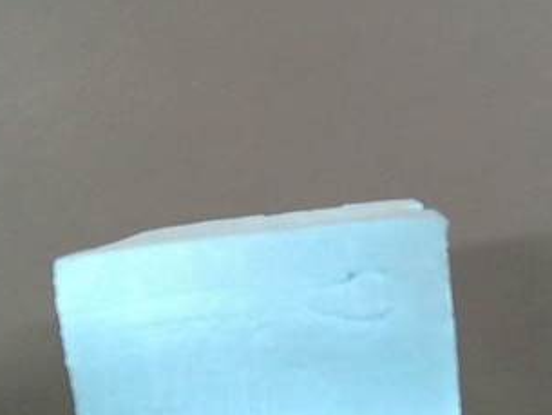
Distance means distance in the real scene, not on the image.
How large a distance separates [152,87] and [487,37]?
140 millimetres

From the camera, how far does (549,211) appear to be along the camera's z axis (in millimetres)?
288

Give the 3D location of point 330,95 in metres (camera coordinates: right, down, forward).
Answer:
(0.023, -0.046, 0.289)

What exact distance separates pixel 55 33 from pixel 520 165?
0.20 m

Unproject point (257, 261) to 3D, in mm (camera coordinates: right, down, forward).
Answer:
(-3, 8, 108)

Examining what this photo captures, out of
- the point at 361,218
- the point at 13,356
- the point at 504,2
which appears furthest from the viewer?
the point at 13,356

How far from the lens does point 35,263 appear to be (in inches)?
11.80

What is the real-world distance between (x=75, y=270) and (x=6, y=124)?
0.21 m

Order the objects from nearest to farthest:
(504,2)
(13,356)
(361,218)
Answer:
(361,218)
(504,2)
(13,356)

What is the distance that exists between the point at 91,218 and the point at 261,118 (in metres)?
0.08

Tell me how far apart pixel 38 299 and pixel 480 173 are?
19.2cm

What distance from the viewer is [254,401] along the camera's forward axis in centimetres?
11.2

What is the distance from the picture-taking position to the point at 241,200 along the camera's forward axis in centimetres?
29.4

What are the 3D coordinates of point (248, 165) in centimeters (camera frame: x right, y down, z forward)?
(-1.1, -1.7, 29.3)

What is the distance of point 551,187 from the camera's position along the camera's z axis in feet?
0.94

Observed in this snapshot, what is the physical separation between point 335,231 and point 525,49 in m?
0.21

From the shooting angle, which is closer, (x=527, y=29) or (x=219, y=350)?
(x=219, y=350)

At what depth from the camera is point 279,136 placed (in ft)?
0.95

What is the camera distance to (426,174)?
0.949 feet

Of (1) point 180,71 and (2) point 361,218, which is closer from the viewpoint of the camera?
(2) point 361,218

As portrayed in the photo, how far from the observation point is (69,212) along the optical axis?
29.8 cm

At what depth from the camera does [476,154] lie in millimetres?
288
